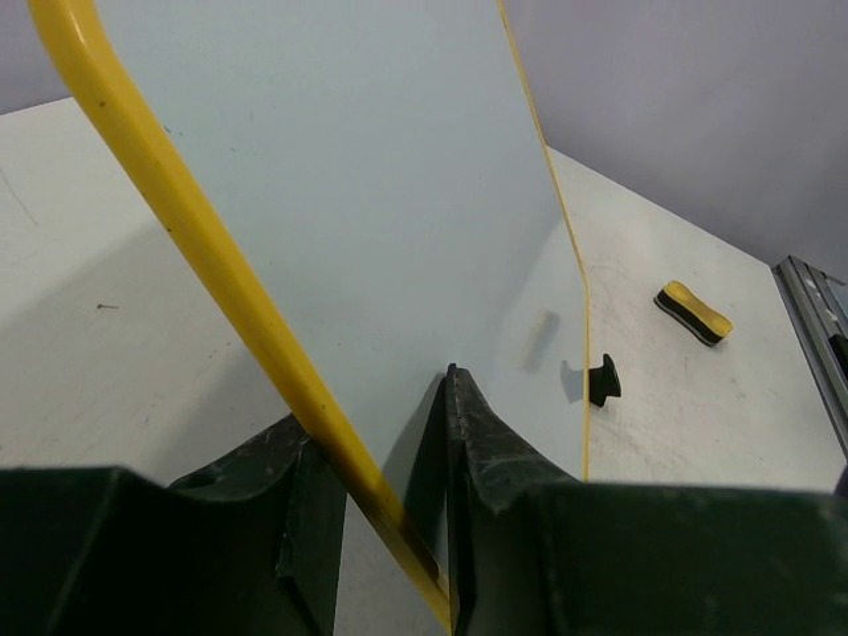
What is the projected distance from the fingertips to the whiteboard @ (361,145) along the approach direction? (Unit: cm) Roughly 4.4 cm
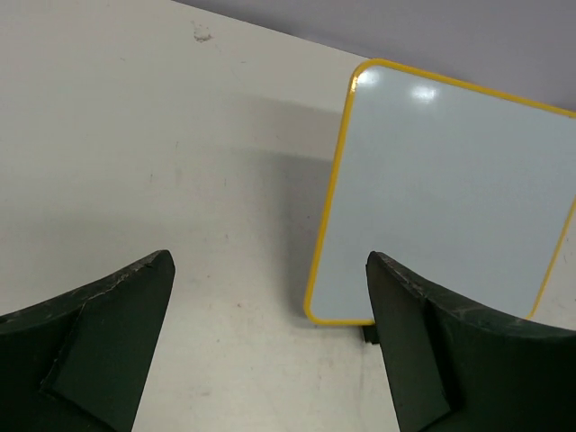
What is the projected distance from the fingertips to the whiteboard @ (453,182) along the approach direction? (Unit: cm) Roughly 20.1 cm
